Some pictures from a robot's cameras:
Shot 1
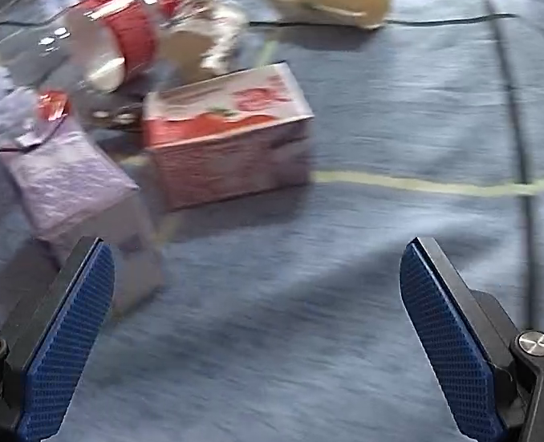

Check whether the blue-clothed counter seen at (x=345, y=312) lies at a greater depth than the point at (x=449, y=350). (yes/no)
Yes.
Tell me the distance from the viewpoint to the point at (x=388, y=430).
144 millimeters.
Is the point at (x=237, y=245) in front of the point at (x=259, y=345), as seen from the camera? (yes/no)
No.
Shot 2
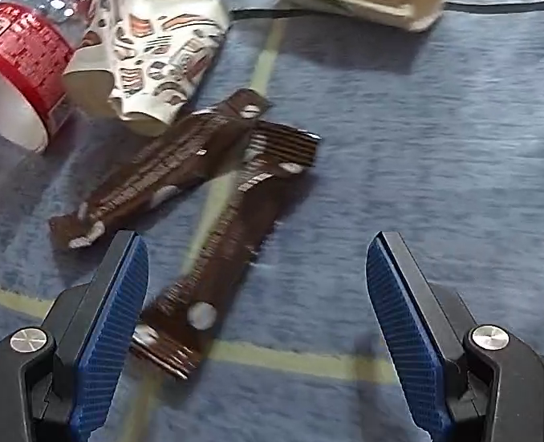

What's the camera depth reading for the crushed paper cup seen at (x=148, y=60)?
187 millimeters.
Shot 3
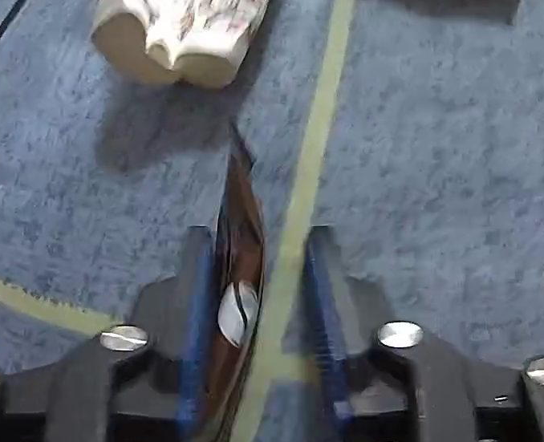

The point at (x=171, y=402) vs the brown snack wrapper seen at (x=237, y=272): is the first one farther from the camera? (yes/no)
No.
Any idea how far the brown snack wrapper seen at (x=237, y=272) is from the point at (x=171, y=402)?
48 millimeters.
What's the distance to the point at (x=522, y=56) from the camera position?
142 millimeters.
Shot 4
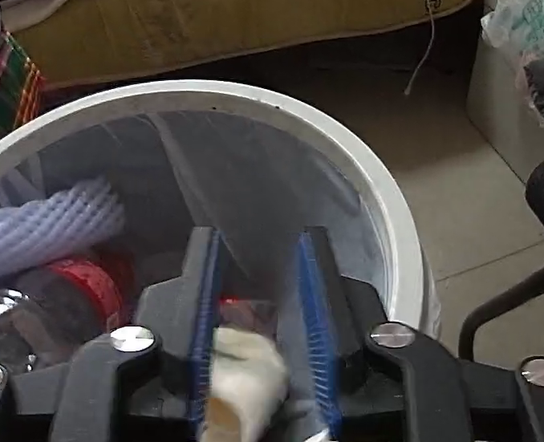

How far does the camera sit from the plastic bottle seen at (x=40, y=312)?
223 millimeters.
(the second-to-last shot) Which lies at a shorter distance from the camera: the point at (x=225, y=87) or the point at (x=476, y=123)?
The point at (x=476, y=123).
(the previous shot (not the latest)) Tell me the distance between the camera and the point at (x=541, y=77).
138 millimeters.
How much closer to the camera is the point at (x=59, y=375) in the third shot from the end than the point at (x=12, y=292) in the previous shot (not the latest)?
62 millimeters.
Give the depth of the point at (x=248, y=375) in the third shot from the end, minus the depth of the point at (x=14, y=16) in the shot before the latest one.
-54 millimeters.
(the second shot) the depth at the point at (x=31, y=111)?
170 millimeters.
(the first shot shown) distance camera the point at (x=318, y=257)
193 millimeters.
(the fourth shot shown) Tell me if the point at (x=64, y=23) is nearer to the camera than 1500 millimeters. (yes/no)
Yes.
